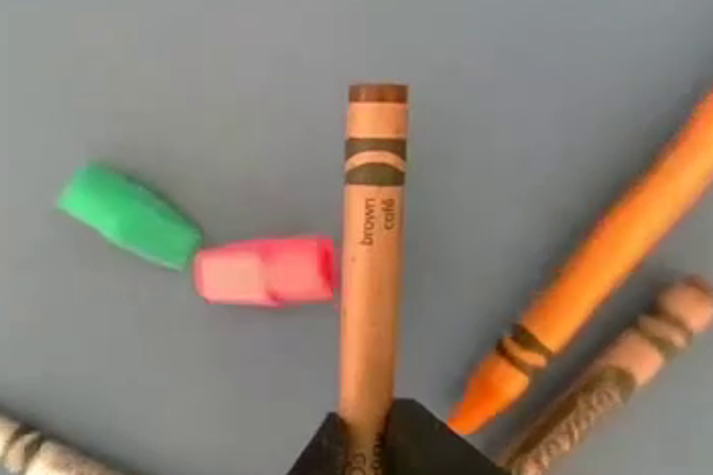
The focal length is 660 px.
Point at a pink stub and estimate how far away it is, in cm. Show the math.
Position in the image: (271, 273)
Edge pixels: (261, 239), (266, 306)
Size in the image = sqrt((266 - 261)^2 + (306 - 239)^2) = 67 px
Real size: about 1.2 cm
Distance from the camera = focal length * real size / size in the image = 660 * 1.2 / 67 = 11.8 cm
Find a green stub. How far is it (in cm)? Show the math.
Position in the image: (108, 199)
Edge pixels: (71, 180), (193, 253)
Size in the image = sqrt((193 - 71)^2 + (253 - 180)^2) = 142 px
Real size: about 2.4 cm
Distance from the camera = focal length * real size / size in the image = 660 * 2.4 / 142 = 11.2 cm
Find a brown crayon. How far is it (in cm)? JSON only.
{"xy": [655, 340], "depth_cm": 11.4}
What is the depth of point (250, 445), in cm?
13.1
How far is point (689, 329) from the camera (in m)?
0.113
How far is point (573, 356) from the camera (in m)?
0.122
